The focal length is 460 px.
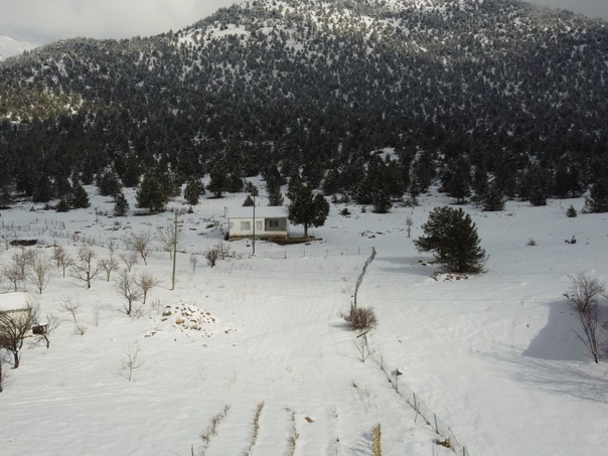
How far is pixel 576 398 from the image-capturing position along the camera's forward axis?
18085mm

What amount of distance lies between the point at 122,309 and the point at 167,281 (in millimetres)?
7626

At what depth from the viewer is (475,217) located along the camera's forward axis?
65971mm

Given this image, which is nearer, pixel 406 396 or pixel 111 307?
pixel 406 396

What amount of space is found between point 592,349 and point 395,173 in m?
61.7

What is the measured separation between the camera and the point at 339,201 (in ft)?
262

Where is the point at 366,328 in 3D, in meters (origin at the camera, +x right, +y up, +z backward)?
(3.58, -5.79, -26.97)

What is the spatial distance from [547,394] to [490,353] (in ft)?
13.6

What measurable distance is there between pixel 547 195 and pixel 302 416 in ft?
254

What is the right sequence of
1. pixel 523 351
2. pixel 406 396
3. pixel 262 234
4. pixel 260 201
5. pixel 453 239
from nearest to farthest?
pixel 406 396
pixel 523 351
pixel 453 239
pixel 262 234
pixel 260 201

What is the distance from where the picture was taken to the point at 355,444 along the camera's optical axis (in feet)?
49.8

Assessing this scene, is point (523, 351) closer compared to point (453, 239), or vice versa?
point (523, 351)

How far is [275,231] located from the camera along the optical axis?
195ft

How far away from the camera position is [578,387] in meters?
18.9

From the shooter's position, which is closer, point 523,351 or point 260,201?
point 523,351

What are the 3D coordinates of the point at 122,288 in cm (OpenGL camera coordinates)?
(-1311, -435, -3277)

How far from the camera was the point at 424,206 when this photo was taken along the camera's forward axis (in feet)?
253

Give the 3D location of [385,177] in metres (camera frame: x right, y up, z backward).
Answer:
(13.40, 8.39, -78.27)

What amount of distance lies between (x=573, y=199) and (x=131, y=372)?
7903cm

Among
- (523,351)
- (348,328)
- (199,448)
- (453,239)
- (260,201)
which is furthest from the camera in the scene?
(260,201)

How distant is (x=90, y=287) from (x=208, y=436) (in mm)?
23171

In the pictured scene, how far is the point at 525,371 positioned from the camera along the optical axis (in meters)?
20.7

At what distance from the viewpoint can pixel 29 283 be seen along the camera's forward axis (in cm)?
3405
